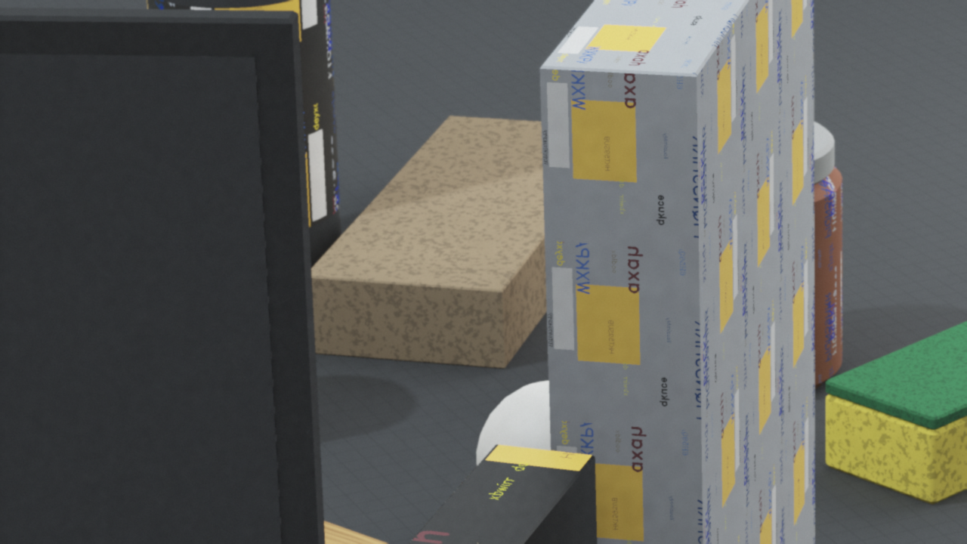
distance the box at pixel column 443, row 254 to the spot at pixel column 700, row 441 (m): 0.5
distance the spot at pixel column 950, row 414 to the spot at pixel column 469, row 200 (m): 0.4
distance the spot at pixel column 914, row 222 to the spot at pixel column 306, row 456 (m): 1.1
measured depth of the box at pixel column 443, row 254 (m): 1.9
